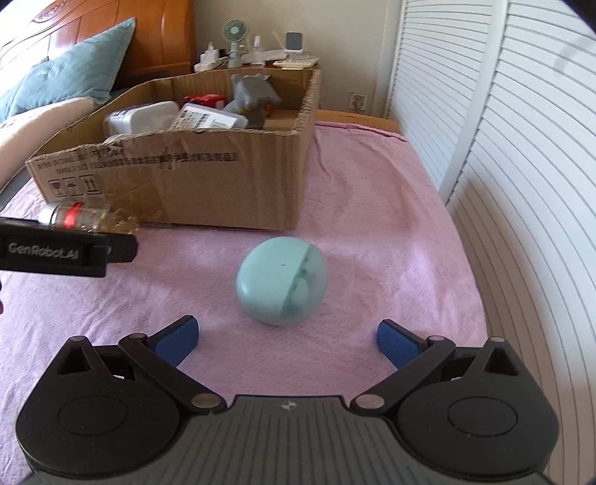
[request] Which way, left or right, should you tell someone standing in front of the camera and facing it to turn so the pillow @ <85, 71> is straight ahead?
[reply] right
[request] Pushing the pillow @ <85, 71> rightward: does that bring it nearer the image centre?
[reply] yes
